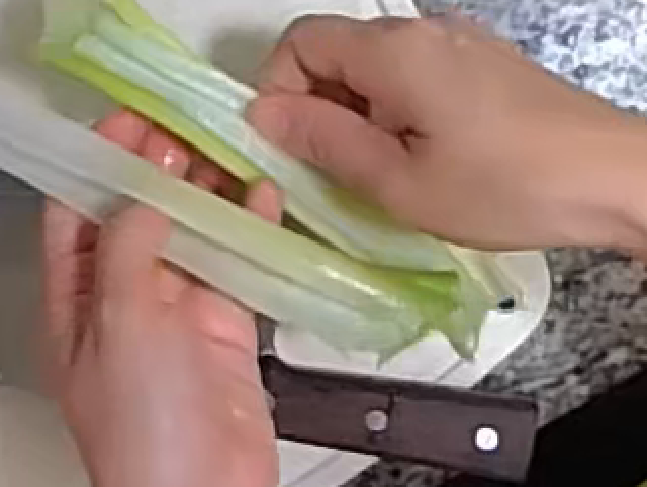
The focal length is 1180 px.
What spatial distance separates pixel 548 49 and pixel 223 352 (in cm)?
18.9

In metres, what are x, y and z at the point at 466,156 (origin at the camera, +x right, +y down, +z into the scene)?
(0.042, -0.026, 0.353)

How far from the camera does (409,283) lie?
1.313 feet

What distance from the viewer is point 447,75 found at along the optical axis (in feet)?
1.173

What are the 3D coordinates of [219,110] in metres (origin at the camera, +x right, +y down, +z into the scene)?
(-0.035, -0.045, 0.392)

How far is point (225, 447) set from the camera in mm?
358

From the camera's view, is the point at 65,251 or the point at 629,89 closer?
the point at 65,251

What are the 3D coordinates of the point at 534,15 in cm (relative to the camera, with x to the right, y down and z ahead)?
(8.3, -9.0, 47.7)

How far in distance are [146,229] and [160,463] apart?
0.073 metres

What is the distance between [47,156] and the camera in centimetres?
38.1

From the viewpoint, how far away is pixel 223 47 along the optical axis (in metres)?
0.461

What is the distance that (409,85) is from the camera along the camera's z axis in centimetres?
36.1

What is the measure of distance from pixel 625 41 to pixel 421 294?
0.502ft

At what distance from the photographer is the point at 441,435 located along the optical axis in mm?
461

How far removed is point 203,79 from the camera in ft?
1.291

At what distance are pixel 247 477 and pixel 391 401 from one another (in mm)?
107

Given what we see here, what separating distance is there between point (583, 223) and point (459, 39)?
7.0 centimetres

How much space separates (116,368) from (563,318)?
0.219 meters

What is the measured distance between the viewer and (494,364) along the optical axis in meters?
0.480

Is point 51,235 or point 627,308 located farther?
point 627,308
